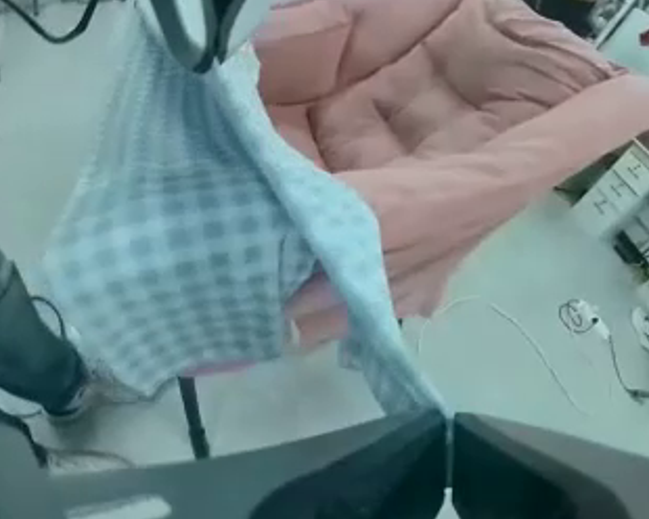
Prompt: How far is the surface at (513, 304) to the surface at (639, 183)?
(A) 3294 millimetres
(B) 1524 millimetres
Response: B

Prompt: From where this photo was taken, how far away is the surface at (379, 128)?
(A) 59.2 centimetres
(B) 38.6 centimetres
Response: A

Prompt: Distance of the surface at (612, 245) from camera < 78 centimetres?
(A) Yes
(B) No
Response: B

